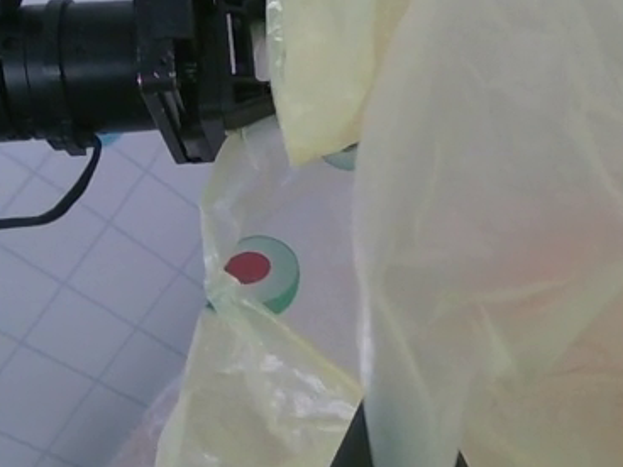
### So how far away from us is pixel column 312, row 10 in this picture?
I'd say 208 mm.

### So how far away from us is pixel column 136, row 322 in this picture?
I'd say 721 mm.

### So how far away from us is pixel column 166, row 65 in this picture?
I'd say 247 mm.

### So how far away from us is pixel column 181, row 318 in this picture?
I'd say 748 mm.

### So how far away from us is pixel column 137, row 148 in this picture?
I'd say 684 mm.

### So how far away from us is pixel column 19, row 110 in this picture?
I'd say 266 mm.

